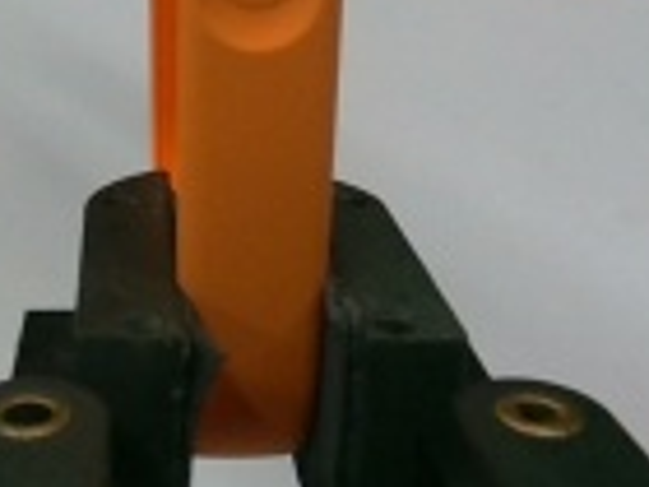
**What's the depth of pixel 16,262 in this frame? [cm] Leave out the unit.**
30.8

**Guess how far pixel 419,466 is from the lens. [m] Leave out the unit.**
0.082

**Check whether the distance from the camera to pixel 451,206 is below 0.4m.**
yes

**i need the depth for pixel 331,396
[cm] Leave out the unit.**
8.5

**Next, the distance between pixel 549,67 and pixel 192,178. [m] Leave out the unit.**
0.327

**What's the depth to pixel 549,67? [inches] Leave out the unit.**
15.3

